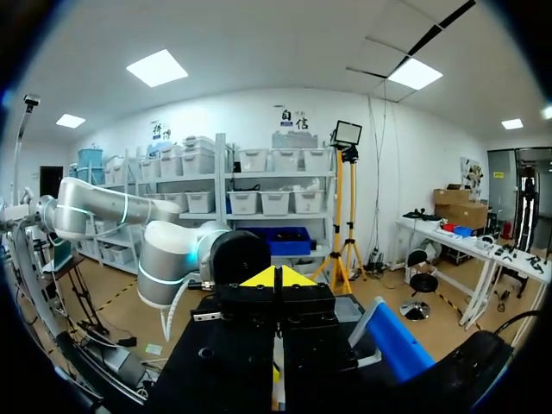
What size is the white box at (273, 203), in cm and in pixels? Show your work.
Actual span ≈ 24.6 cm
Edge pixels: (262, 203), (288, 203)
Span in the image = 288 - 262 = 26 px
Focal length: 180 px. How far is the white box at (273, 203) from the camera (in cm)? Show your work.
Depth = focal length × actual span / span in the image = 180 × 24.6 / 26 = 170.3 cm
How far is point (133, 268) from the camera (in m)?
1.903
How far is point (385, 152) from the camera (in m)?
2.310
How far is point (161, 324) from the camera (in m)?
1.160
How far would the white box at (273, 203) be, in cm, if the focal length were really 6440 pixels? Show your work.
Depth = focal length × actual span / span in the image = 6440 × 24.6 / 26 = 6093.2 cm
